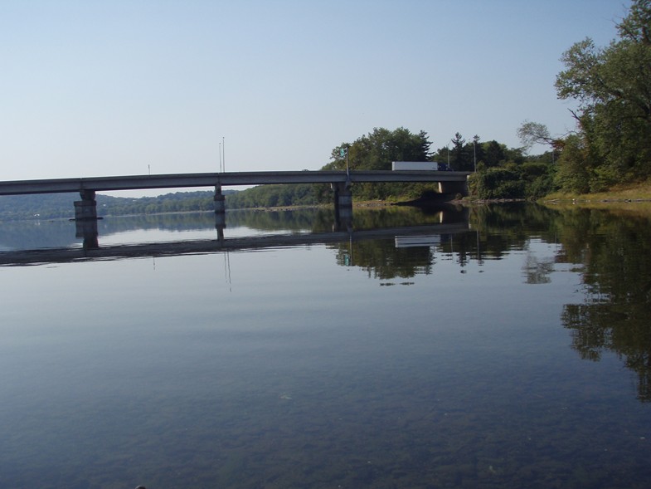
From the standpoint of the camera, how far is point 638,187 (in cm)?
7088

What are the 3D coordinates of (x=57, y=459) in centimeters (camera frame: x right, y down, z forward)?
(-283, 227, 625)

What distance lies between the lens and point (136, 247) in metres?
38.0

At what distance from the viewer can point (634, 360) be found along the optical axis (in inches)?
324

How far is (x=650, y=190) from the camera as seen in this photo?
66.4 metres

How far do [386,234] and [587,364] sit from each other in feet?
99.8

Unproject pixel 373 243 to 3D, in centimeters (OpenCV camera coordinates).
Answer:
(258, -4, 3172)

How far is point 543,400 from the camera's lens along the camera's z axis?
7.05 metres

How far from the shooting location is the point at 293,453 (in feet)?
19.8

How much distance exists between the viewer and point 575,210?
182 feet

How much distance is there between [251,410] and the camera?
7250 millimetres

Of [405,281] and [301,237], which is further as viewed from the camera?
[301,237]

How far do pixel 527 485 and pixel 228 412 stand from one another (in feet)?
11.8

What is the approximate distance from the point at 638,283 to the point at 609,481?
10.1 metres

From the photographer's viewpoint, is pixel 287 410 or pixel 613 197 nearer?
pixel 287 410

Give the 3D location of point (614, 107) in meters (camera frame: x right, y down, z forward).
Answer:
(32.38, -15.35, 66.38)

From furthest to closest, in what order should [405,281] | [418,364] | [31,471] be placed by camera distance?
1. [405,281]
2. [418,364]
3. [31,471]

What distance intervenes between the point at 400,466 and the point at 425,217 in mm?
61773

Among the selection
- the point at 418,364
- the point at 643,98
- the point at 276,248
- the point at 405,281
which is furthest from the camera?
the point at 643,98

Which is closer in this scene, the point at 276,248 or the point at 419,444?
the point at 419,444

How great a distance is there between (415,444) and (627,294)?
29.0ft

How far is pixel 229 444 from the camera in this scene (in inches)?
249

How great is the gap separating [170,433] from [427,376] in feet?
11.4
